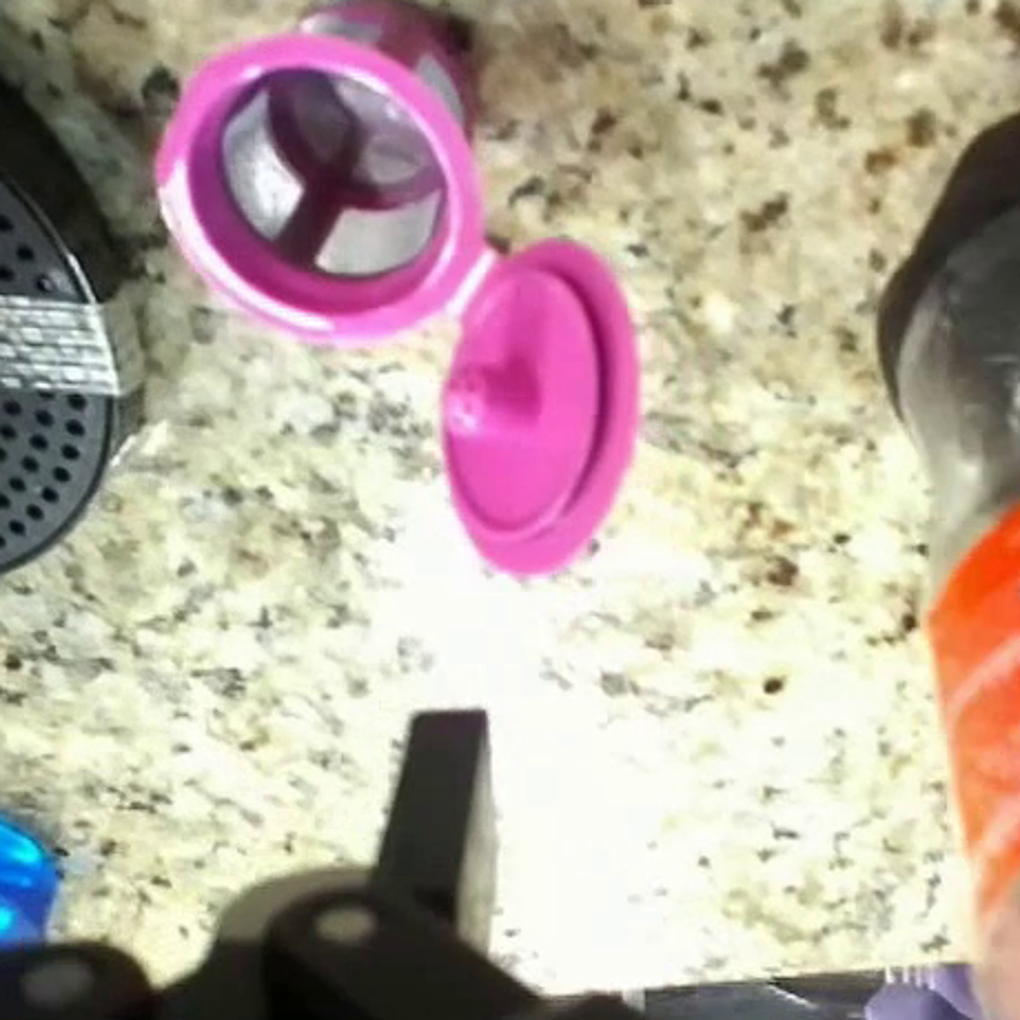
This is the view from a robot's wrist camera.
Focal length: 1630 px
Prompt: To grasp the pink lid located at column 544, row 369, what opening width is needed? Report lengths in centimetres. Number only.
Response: 3

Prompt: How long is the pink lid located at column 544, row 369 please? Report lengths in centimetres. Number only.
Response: 5

